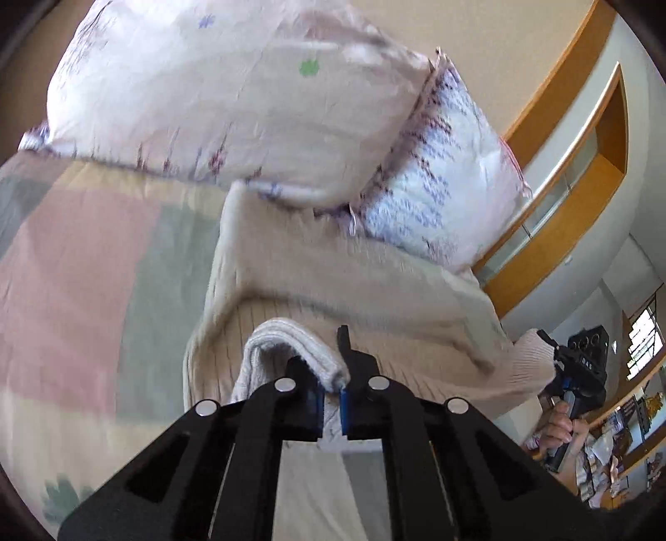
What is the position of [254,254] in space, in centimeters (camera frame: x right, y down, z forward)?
(-7.2, -2.1, 23.5)

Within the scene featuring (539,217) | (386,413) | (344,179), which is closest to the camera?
(386,413)

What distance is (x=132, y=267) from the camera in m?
0.167

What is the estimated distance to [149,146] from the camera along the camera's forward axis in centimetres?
20.8

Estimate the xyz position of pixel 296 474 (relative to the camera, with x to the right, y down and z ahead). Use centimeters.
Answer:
(-2.3, 13.3, 13.4)

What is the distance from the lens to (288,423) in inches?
2.71

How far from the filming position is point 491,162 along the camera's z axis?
0.421 m

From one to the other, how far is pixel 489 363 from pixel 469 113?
0.469 meters

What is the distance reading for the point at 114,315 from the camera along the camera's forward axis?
13.4 centimetres

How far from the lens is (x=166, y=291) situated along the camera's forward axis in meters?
0.176

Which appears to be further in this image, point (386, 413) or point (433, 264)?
point (433, 264)

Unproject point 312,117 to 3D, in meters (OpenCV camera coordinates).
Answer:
(-0.021, -0.182, 0.257)

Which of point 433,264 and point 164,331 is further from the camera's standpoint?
point 433,264

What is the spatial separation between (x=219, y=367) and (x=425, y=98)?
49.5cm

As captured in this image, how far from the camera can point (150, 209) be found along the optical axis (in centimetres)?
21.4

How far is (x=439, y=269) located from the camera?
21.96 inches

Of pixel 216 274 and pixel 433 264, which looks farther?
pixel 433 264

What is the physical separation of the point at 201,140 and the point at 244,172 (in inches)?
2.78

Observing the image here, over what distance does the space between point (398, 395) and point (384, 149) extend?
0.357m

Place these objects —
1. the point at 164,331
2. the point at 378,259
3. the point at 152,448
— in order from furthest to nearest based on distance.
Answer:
the point at 378,259, the point at 164,331, the point at 152,448

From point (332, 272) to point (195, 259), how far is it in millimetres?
157

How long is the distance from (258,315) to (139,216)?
0.524ft

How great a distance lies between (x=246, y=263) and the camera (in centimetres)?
21.8
